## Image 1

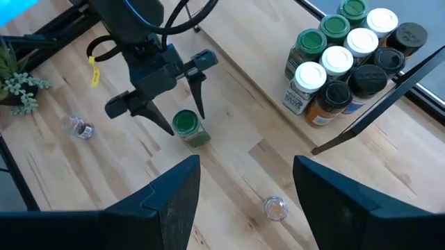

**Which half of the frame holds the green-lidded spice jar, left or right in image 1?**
right

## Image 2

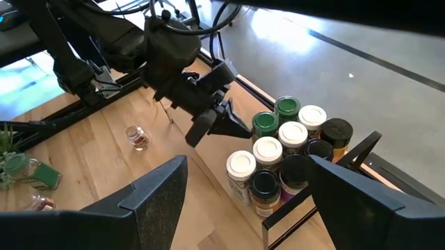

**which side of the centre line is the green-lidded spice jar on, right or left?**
left

